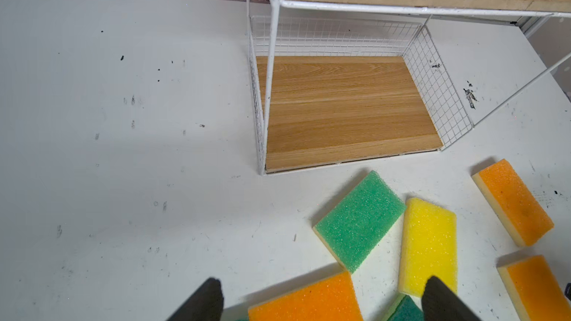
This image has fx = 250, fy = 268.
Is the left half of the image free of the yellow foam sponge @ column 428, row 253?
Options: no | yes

yes

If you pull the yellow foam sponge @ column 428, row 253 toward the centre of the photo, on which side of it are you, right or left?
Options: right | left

left

